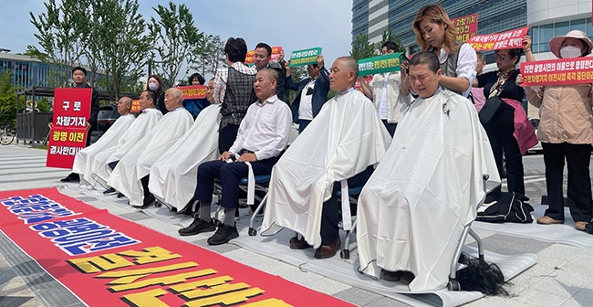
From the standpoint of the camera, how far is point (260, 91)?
4312 mm

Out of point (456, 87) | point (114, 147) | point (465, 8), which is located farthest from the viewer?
point (465, 8)

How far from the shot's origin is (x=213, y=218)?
455cm

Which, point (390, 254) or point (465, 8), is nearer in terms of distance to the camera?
point (390, 254)

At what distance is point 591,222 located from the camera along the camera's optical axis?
13.1 feet

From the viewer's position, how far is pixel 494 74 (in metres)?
5.06

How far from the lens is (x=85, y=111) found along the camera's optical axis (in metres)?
7.67

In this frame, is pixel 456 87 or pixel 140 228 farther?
pixel 140 228

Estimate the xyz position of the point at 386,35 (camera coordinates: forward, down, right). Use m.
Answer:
(34.94, -8.84, 6.73)

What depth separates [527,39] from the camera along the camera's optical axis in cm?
427

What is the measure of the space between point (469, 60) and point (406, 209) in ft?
4.04

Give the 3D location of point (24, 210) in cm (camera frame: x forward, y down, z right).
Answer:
(526, 64, -307)

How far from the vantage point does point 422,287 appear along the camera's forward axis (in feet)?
8.31

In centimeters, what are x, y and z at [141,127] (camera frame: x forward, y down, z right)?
(630, -35, -209)

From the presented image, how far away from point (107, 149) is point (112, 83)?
1687 centimetres

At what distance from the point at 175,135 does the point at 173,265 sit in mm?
2588

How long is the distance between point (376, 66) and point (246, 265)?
3432mm

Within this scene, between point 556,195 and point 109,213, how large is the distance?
180 inches

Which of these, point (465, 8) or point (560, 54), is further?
point (465, 8)

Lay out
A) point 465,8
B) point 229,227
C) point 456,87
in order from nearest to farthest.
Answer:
point 456,87
point 229,227
point 465,8

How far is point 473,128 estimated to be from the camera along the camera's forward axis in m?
2.86

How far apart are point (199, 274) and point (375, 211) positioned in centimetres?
120

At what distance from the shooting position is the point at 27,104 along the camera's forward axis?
73.3 ft
